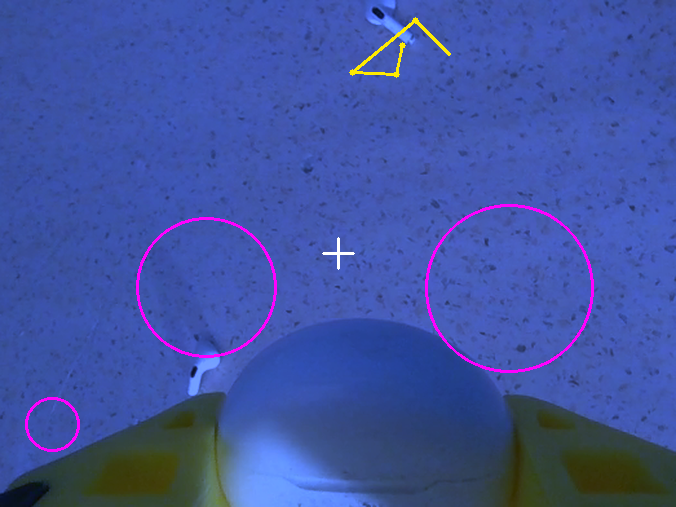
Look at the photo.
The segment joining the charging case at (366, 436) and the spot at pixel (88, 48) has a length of 14.5 in.
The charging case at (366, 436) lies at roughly 2.7 in from the camera.
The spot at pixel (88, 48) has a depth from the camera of 13.7 in.
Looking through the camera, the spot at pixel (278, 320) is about 10.6 in away.
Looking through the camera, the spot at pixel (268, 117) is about 11.0 in away.
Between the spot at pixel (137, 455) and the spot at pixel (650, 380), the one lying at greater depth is the spot at pixel (650, 380).
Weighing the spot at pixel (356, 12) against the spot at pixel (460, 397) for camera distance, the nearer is the spot at pixel (460, 397).
